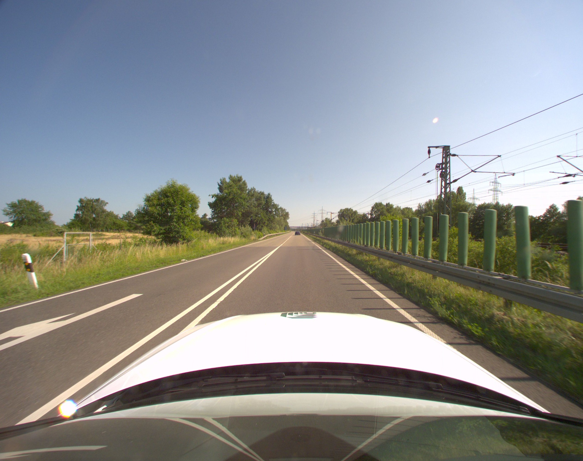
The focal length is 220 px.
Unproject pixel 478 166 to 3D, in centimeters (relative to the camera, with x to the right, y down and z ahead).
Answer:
(1501, -505, 1785)

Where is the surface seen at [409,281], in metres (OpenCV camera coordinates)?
(3.14, 1.40, 6.00)

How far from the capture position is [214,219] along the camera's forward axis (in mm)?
32559

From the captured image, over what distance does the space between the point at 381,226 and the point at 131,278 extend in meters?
9.75

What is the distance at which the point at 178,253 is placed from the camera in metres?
14.5

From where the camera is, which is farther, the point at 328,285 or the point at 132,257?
the point at 132,257

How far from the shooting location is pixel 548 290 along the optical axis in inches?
131

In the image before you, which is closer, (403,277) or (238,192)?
(403,277)

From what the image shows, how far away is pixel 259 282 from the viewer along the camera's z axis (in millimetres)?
6507

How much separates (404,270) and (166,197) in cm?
1756

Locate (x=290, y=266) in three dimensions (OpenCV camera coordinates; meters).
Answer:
(-0.23, 1.57, 9.31)

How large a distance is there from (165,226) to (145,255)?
5216mm

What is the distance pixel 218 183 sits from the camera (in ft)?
117

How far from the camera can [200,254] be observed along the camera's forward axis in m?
14.0

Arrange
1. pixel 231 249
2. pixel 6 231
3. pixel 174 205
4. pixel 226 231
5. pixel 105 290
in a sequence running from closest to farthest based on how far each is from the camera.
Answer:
1. pixel 105 290
2. pixel 174 205
3. pixel 231 249
4. pixel 226 231
5. pixel 6 231

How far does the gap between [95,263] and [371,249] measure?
12.1m

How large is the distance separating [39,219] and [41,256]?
86.5 meters

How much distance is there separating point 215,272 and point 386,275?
5925 mm

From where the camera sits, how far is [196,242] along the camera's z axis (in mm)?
17598

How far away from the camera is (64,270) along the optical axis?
781 cm

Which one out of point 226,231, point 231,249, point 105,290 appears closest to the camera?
point 105,290

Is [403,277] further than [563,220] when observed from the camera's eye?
Yes

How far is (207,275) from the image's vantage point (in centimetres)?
770
